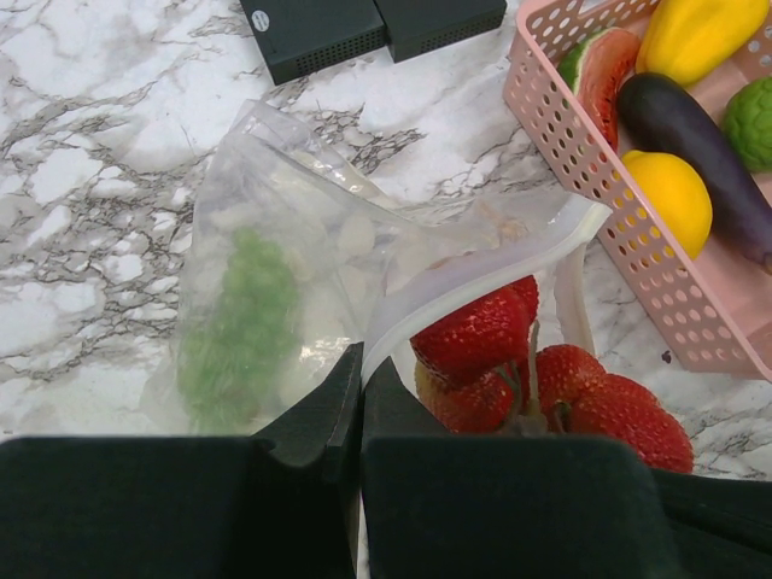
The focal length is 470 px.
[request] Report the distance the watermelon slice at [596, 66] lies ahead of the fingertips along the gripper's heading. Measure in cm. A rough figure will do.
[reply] 29 cm
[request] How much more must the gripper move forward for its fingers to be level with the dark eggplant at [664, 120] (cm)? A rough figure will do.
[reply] 24 cm
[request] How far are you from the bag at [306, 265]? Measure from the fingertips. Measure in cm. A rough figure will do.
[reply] 22 cm
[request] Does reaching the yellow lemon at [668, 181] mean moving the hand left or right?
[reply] Right
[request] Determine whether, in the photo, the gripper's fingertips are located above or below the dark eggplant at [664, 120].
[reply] Below
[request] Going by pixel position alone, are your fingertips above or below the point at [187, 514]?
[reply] Above
